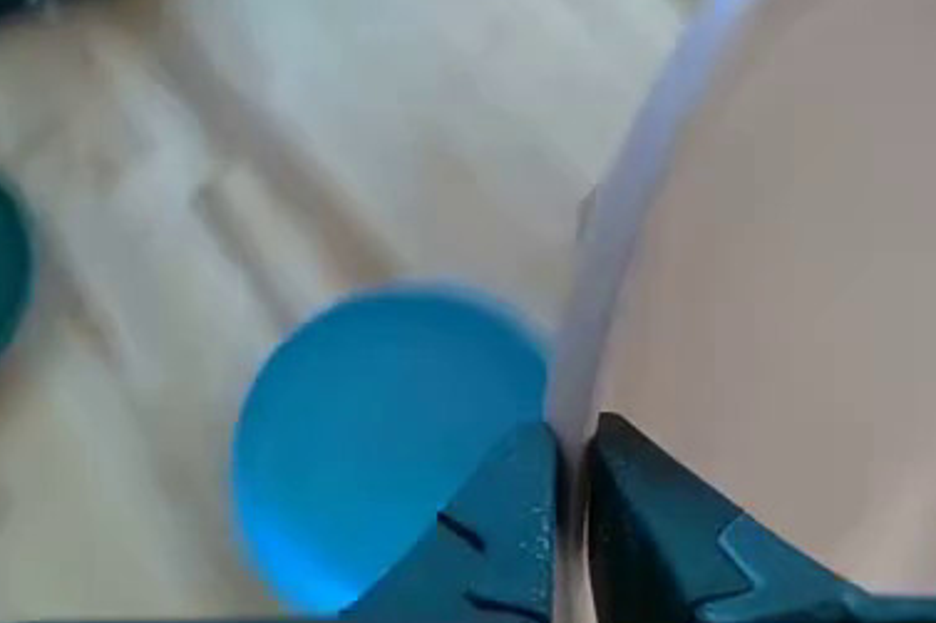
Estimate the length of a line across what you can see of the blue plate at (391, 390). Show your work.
Physical span: about 19.5 cm
Opposite edges: (246, 548), (489, 300)
Apparent span = sqrt((489 - 246)^2 + (548 - 300)^2) = 347 px
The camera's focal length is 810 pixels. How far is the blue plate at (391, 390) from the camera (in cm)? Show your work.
Distance from the camera = focal length * physical span / apparent span = 810 * 19.5 / 347 = 45.5 cm
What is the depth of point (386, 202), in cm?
54.3
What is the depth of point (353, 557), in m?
0.451
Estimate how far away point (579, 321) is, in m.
0.096
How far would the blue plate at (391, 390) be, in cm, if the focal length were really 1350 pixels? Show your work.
Distance from the camera = focal length * physical span / apparent span = 1350 * 19.5 / 347 = 75.9 cm
